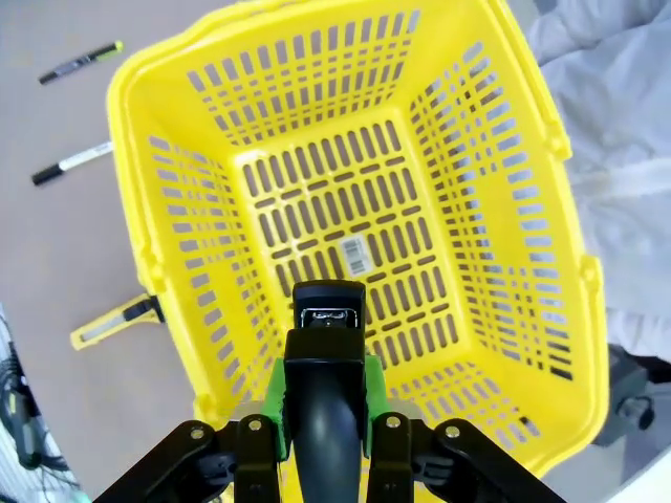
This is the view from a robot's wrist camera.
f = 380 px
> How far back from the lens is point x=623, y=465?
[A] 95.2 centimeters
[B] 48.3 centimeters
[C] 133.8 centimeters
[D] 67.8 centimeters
[C]
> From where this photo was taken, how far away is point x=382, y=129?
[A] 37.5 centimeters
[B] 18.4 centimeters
[A]
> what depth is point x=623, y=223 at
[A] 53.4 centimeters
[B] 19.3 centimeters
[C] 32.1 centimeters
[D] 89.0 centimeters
[C]
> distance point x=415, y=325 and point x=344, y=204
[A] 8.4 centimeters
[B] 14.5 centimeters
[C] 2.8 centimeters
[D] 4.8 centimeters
[B]
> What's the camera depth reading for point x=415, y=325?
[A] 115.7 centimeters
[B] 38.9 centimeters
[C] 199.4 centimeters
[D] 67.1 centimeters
[B]
